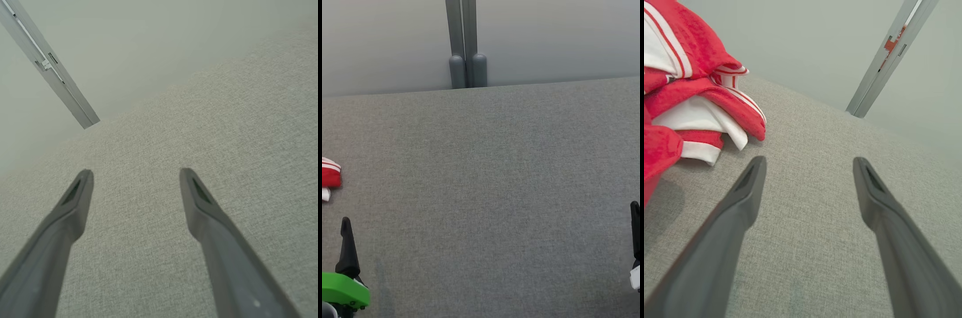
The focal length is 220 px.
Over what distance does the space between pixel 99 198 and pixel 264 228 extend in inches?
6.67

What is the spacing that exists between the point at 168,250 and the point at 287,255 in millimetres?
83

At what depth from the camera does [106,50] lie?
63.8cm

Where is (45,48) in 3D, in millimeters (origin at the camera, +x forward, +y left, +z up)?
(601, 336, 330)

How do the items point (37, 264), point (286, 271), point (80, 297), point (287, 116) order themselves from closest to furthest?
point (37, 264) → point (286, 271) → point (80, 297) → point (287, 116)

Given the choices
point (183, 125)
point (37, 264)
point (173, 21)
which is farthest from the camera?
point (173, 21)

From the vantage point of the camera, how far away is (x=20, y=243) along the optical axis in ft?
0.831

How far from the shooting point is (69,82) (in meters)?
0.675

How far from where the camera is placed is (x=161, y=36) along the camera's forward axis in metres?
0.640

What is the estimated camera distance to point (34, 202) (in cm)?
30.5

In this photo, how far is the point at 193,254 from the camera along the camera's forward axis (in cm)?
17.5

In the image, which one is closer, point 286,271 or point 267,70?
point 286,271

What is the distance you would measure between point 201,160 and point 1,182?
43.0 centimetres

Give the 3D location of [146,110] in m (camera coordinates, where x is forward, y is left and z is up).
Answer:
(0.378, 0.022, 0.084)

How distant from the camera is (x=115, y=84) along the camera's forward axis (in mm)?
703

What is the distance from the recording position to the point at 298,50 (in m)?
0.322

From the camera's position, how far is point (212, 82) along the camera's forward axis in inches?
13.87

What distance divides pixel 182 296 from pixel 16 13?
2.437 ft

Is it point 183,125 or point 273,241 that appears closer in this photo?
point 273,241

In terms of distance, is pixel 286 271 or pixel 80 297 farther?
pixel 80 297

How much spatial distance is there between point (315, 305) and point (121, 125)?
1.042ft

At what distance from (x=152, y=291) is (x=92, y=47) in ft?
2.164

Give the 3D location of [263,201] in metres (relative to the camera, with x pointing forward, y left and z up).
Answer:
(0.186, -0.082, -0.034)
